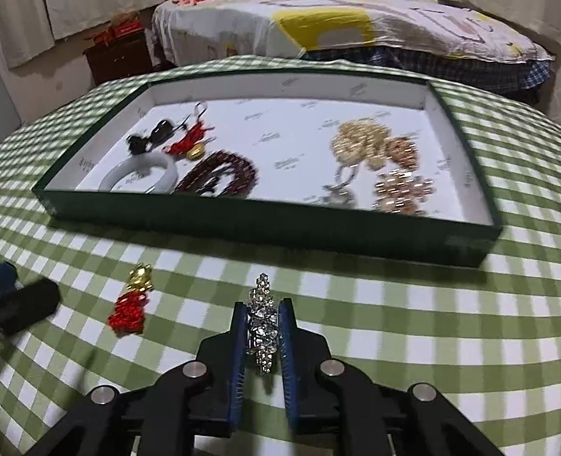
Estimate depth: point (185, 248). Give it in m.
0.176 m
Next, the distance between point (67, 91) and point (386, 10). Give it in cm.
243.8 cm
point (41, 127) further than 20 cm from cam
yes
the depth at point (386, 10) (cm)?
60.7 cm
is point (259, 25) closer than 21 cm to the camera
no
